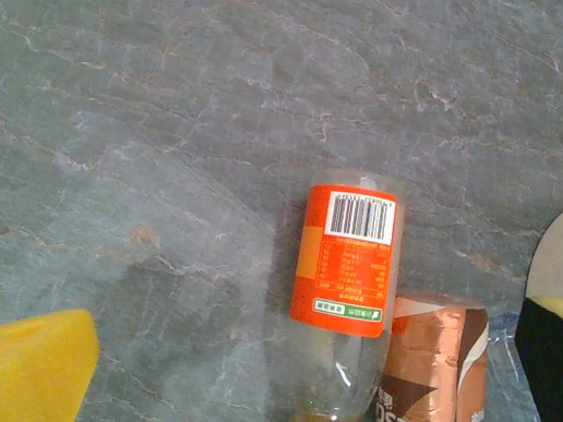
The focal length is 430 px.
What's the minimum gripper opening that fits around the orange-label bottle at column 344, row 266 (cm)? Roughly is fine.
My estimate is 5cm.
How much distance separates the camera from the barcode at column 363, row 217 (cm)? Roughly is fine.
Somewhere near 23cm.
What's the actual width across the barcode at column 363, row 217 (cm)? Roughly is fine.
Approximately 2cm.
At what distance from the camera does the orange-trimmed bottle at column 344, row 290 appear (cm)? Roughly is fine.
Roughly 22cm.
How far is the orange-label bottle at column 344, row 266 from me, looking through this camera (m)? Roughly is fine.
Looks like 0.22m.
